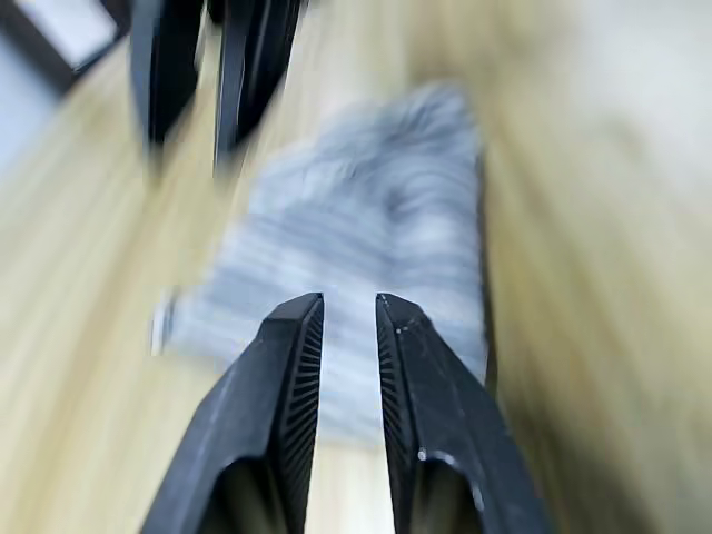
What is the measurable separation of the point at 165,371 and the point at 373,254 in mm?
158

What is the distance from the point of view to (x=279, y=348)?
6.6 cm

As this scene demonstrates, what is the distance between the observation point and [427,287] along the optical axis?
0.583ft

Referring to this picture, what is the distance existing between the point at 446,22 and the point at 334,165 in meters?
0.25

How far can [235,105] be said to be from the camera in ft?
0.39

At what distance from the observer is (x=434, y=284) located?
0.18 metres

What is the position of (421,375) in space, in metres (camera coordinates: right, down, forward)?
(0.012, 0.017, 0.062)

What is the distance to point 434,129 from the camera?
255mm

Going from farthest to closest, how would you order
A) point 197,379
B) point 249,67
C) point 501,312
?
point 197,379 → point 501,312 → point 249,67

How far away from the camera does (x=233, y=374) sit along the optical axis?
0.205 feet

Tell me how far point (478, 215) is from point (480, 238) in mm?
18

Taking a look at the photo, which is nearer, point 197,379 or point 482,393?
point 482,393

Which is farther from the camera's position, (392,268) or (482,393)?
(392,268)

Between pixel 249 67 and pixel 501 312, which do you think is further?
pixel 501 312

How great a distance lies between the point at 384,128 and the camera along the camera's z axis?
0.28m

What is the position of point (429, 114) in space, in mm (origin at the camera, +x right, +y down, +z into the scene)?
(57, -136, 269)

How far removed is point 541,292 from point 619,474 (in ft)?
0.25

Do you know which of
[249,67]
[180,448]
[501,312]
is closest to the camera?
[180,448]

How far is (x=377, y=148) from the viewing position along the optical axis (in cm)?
26.6

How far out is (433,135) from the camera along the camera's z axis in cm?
25.1

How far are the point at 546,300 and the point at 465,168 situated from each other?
0.350 feet

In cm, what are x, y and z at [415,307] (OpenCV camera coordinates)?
(1.4, 0.5, 8.0)
